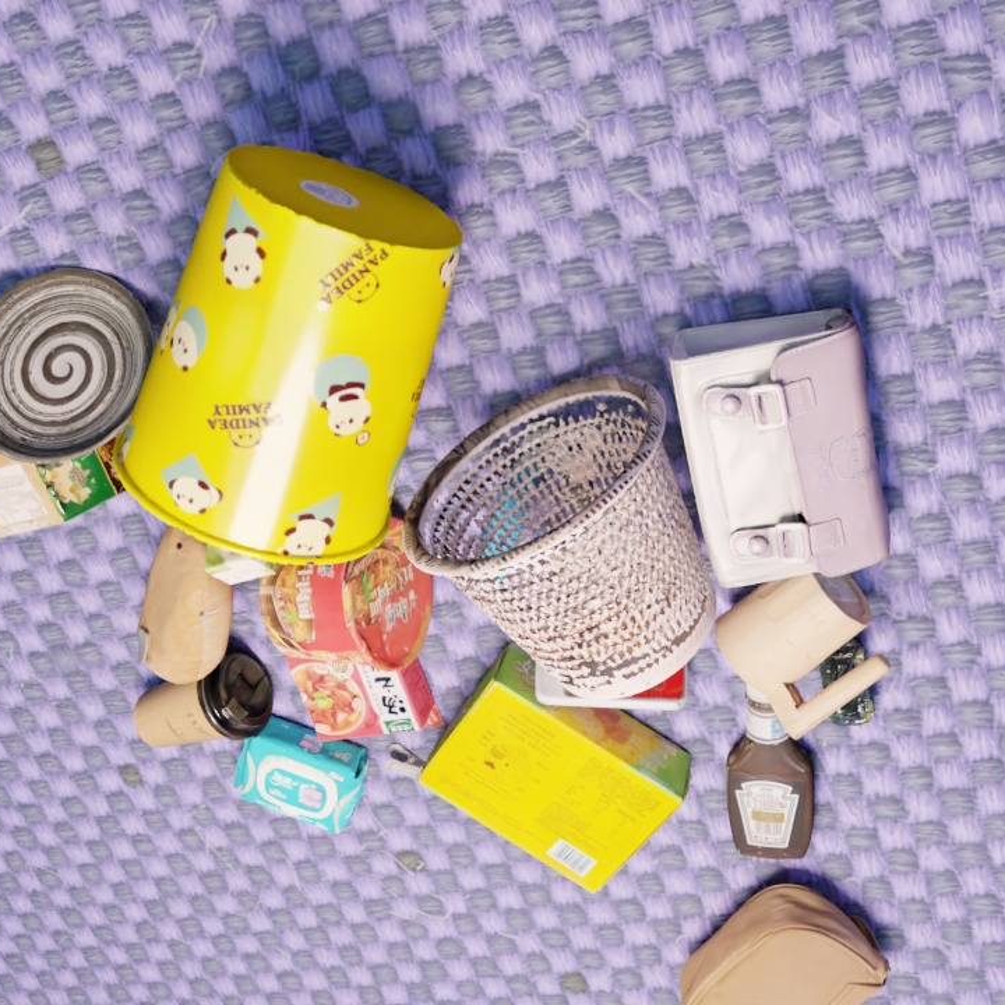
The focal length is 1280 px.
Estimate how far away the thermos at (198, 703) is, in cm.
127.2
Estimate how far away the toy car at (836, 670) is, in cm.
111.2
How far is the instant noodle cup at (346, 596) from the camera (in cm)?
114.5
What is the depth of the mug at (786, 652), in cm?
106.1
